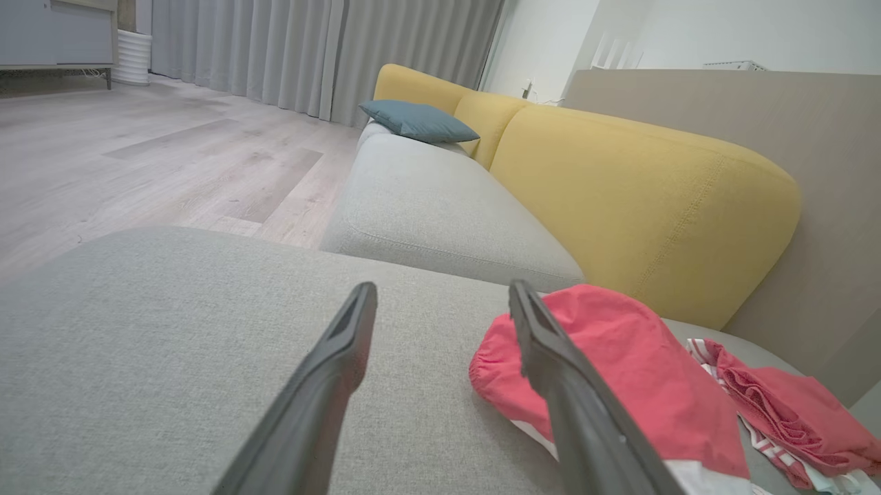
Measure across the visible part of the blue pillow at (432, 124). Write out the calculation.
Actual span ≈ 65.5 cm
Endpoints: (359, 105), (478, 137)
Span in pixels = √((478 − 359)² + (137 − 105)²) = 123 px
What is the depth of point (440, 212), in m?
0.712
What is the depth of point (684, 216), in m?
0.618
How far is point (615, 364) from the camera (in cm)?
24.1
